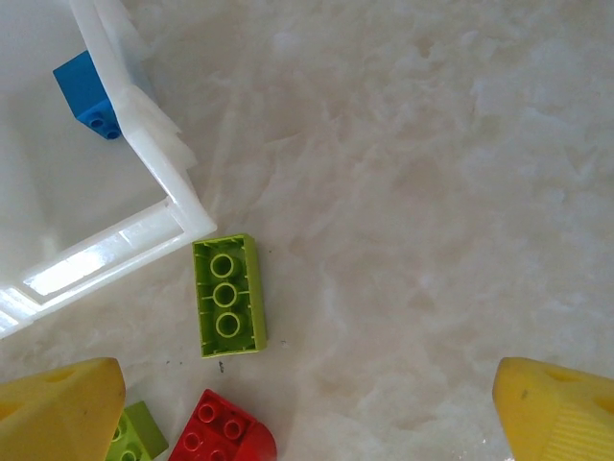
### To set a sponge in the opposite half of the image from the blue lego near [78, 77], should the robot put it in the left or right half?
Right

### If the camera image is displayed rotated a half-turn, which side, right or left, would the blue lego near [78, 77] be on relative to the lime green lego near [228, 288]?
Right

### If the robot collected items in top-down order as shown in the photo, which of the lime green lego near [228, 288] or the blue lego near [78, 77] would be collected later?
The lime green lego

